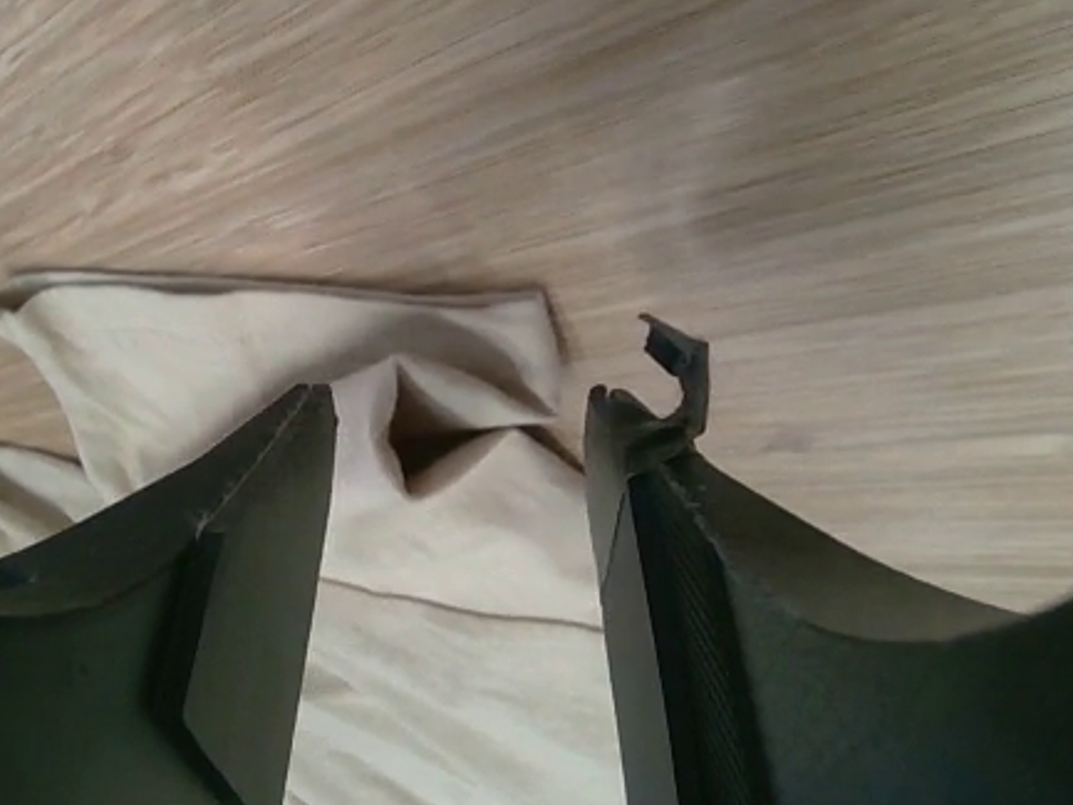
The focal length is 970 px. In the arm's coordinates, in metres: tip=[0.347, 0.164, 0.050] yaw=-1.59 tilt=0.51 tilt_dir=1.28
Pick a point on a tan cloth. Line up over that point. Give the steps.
Tan cloth: pixel (457, 751)
Where the gripper would land: (558, 271)
Offset right in the image ≈ -0.024 m
Offset up in the image ≈ -0.247 m
Image right, in the arm's axes = (cos(yaw), sin(yaw)) = (cos(-1.59), sin(-1.59)) = (-0.019, -1.000)
Image up, in the arm's axes = (-sin(yaw), cos(yaw)) = (1.000, -0.019)
Move = offset right × image right + offset up × image up = -0.024 × (-0.019, -1.000) + (-0.247) × (1.000, -0.019) = (-0.247, 0.029) m
Target = tip + move = (0.347, 0.164) + (-0.247, 0.029) = (0.100, 0.193) m
Length of the move = √((-0.247)² + 0.029²) = 0.249 m
Lined up to begin with (within 0.02 m)? 0.249 ≥ 0.02, so no
